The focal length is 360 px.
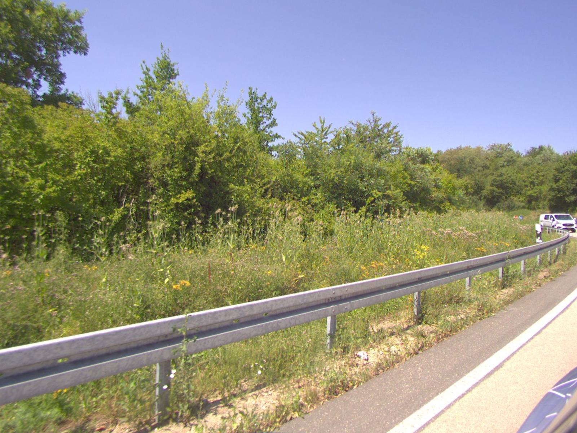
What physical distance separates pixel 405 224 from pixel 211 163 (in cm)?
693

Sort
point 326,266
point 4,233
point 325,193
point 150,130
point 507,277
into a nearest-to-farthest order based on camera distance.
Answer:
point 326,266
point 507,277
point 4,233
point 150,130
point 325,193

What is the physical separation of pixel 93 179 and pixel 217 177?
13.7ft

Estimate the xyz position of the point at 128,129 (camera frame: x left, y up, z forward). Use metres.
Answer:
(4.95, 2.57, 10.81)

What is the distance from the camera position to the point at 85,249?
9143 millimetres

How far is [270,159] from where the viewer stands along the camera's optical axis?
1808 centimetres

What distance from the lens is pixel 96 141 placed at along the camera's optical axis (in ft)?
32.3

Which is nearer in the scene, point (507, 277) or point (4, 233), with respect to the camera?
point (507, 277)

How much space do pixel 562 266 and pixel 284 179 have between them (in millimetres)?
10354

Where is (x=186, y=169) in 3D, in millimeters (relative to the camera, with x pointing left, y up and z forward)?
(3484, 1539, 12091)

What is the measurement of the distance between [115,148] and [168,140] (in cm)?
170

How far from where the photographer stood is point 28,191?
8.64 metres

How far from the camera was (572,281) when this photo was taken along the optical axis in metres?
8.50

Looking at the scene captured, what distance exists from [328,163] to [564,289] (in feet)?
35.6

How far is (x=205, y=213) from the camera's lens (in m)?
12.6

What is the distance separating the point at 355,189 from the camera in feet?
61.2

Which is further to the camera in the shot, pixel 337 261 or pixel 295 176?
pixel 295 176

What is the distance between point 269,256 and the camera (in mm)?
7058

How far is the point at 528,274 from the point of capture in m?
9.60

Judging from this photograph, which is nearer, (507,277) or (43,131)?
(507,277)

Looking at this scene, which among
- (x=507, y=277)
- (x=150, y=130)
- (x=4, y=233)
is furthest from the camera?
(x=150, y=130)

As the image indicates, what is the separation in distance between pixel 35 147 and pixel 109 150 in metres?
1.79

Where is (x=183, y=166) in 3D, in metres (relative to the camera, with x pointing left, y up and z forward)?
(3.95, 1.80, 13.30)
